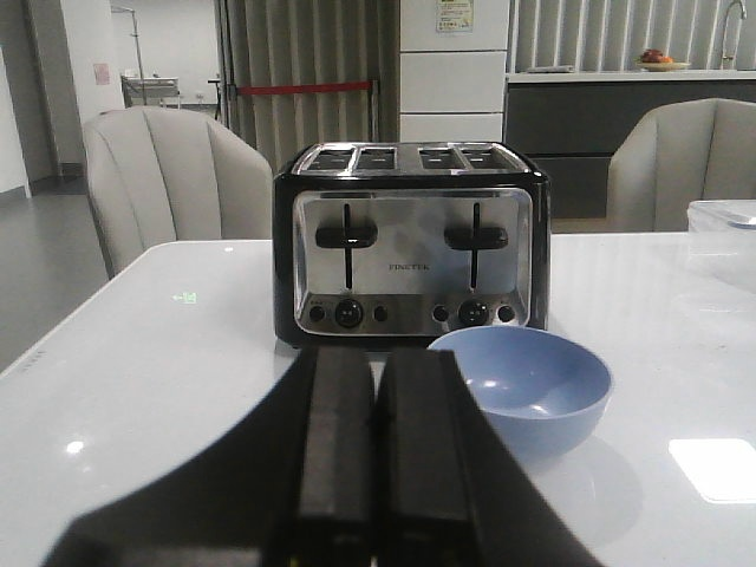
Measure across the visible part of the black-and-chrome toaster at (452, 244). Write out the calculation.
Physical span ≈ 25.0 cm
Edges: (273, 246), (549, 244)
Span in the image = √((549 - 273)² + (246 - 244)²) = 276 px
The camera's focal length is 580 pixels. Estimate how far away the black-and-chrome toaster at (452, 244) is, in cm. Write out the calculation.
Depth = focal length · physical span / span in the image = 580 · 25.0 / 276 = 52.5 cm
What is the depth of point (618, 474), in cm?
40.0
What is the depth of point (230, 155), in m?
1.620
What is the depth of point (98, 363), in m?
0.556
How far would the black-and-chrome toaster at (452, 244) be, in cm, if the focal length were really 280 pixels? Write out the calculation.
Depth = focal length · physical span / span in the image = 280 · 25.0 / 276 = 25.4 cm
